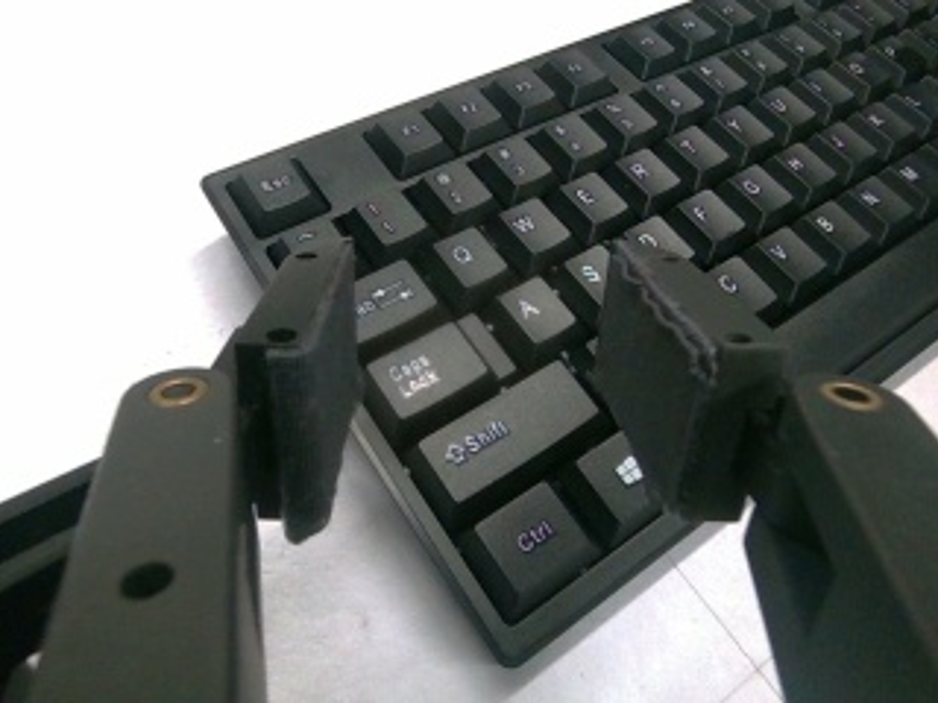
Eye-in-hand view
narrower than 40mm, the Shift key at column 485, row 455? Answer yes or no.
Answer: Yes
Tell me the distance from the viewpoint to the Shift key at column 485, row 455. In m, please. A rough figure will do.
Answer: Roughly 0.12m from the viewpoint.
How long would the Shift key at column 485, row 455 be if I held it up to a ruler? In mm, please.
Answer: I make the Shift key at column 485, row 455 about 38mm.
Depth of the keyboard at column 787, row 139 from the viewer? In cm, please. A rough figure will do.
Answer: Roughly 18cm.
